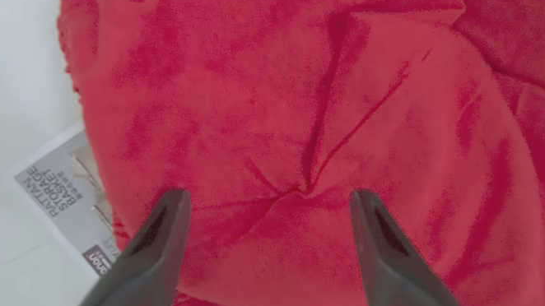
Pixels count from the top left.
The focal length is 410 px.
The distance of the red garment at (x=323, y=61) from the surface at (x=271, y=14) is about 2.1 cm.
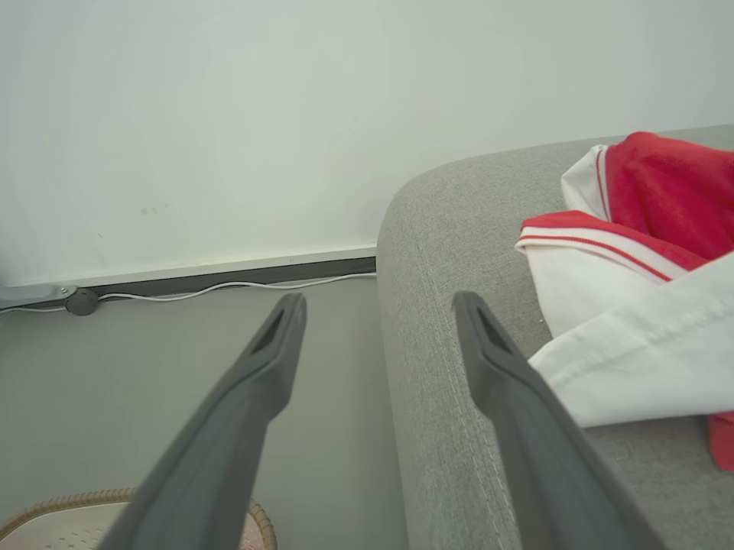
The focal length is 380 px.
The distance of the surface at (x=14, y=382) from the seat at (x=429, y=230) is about 82.0 cm.
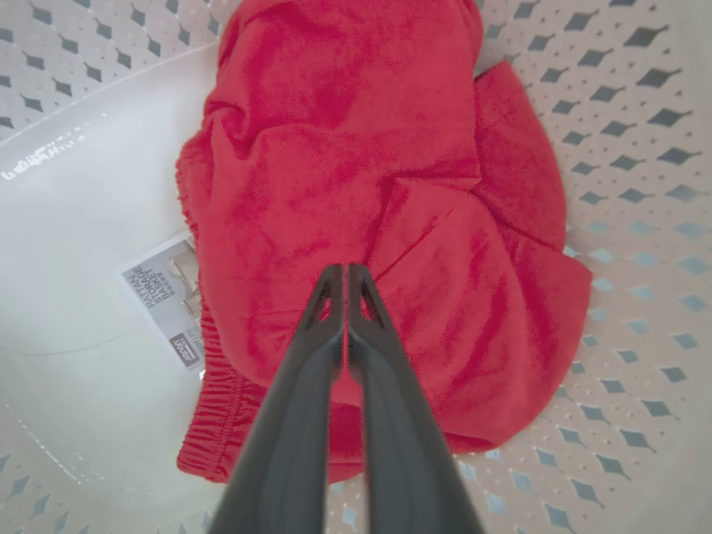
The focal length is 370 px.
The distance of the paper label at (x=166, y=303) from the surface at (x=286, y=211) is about 7.5 cm.
